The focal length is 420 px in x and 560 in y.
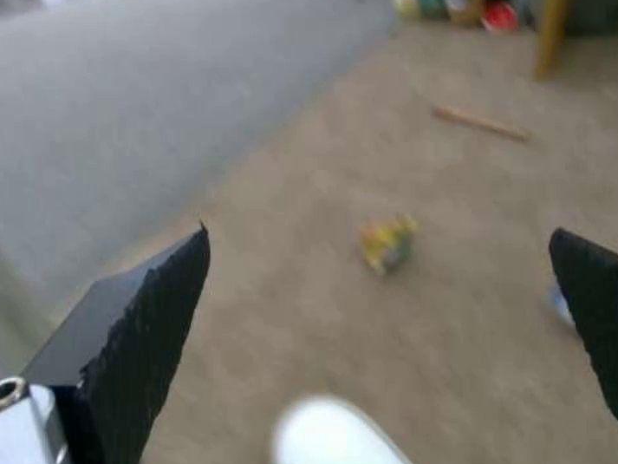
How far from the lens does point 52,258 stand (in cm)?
87.2

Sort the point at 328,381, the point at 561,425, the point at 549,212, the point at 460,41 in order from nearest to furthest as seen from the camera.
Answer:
the point at 561,425, the point at 328,381, the point at 549,212, the point at 460,41

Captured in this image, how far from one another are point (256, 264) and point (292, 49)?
0.99 m

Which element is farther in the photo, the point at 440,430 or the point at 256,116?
the point at 256,116

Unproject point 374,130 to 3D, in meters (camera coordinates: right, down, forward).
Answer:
(0.167, -0.195, 1.059)

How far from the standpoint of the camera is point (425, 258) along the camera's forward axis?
2.341ft

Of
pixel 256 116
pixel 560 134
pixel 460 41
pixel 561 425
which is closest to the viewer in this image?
pixel 561 425

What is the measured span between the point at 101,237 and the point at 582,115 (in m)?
1.13

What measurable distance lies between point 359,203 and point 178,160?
0.49 m

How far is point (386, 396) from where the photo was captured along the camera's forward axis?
1.784 feet

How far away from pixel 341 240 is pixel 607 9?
123.0 centimetres

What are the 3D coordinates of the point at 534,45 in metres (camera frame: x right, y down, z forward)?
(0.754, -0.470, 1.336)

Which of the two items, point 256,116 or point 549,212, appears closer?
point 549,212

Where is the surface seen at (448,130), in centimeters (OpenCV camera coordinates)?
(34.6, -18.9, 100.9)

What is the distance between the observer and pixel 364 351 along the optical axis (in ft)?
1.97

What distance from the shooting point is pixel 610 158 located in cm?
84.2

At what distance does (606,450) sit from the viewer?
0.45 meters

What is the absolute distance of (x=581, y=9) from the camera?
52.63 inches

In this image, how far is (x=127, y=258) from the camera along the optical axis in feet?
2.74

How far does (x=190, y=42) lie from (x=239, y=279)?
130.1 cm

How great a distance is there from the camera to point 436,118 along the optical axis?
1060 mm

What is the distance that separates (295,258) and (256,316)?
12.2 centimetres
